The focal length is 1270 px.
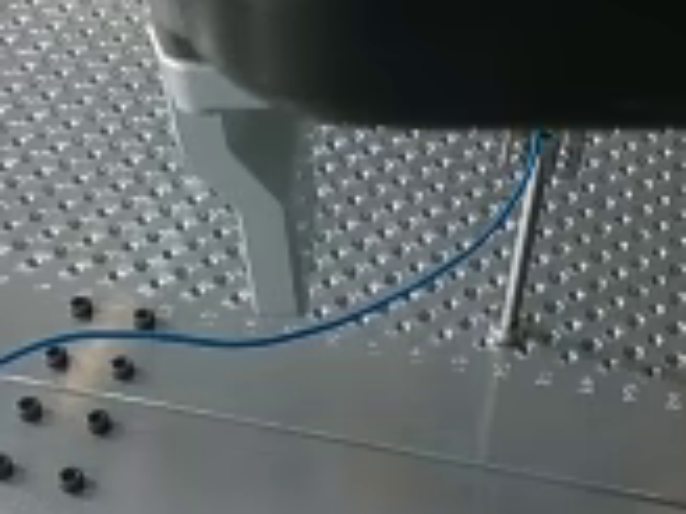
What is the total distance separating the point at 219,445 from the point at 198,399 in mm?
27

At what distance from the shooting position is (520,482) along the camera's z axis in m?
0.542

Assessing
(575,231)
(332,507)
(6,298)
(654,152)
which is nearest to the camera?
(332,507)

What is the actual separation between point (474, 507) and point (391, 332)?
0.333ft

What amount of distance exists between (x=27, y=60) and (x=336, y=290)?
0.245 meters

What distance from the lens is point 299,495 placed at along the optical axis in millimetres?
535

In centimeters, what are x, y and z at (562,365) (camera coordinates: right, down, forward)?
(10.2, 5.1, 58.6)

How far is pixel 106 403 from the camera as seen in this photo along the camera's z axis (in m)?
0.565

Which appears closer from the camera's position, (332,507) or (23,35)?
(332,507)

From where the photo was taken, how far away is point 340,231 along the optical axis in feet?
2.111

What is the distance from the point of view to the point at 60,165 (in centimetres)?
67.1

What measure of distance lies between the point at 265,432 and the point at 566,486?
132 mm

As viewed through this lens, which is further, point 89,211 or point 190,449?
point 89,211

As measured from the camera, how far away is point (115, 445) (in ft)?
1.807

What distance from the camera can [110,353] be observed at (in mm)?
584

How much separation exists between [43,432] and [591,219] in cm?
29.2

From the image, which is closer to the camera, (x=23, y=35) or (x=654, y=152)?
(x=654, y=152)

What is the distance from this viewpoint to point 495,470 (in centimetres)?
54.7

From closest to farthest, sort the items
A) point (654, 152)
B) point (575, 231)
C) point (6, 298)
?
point (6, 298), point (575, 231), point (654, 152)

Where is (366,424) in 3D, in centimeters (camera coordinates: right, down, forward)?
(1.0, 7.4, 56.1)

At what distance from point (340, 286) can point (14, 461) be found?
170mm

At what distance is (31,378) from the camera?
1.884ft

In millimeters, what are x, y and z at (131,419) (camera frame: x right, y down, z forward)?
(-91, 71, 560)
